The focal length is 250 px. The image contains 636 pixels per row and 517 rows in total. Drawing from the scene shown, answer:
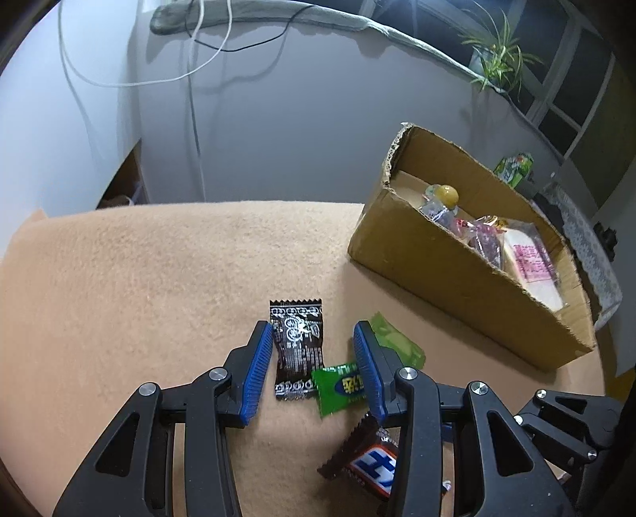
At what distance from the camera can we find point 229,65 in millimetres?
347

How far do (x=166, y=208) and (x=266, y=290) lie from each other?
100mm

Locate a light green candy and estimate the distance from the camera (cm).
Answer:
(394, 338), 13.5 cm

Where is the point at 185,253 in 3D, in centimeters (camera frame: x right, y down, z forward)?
(-8.0, -0.6, 13.7)

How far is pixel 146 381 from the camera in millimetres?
91

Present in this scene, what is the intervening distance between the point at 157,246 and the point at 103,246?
4.6 cm

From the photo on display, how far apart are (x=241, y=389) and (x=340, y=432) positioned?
65 millimetres

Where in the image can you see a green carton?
(515, 167)

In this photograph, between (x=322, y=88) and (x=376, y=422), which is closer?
(x=376, y=422)

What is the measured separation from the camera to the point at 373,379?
8.0 cm

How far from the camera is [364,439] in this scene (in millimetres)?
90

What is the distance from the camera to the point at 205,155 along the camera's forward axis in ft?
1.678

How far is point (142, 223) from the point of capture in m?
0.140

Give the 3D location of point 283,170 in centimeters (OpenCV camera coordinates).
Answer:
(-7.8, -24.1, 59.7)

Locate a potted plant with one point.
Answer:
(497, 60)

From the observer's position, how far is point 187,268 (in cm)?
13.2

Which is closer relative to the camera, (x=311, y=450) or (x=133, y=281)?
(x=311, y=450)

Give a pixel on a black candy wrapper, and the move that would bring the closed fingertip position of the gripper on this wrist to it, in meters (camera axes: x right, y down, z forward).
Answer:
(298, 350), offset (-0.007, 0.008, -0.015)

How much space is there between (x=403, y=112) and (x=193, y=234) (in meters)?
0.581

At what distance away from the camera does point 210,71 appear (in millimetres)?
348

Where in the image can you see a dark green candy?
(342, 386)

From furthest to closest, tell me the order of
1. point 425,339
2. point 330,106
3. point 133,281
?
point 330,106 > point 425,339 > point 133,281
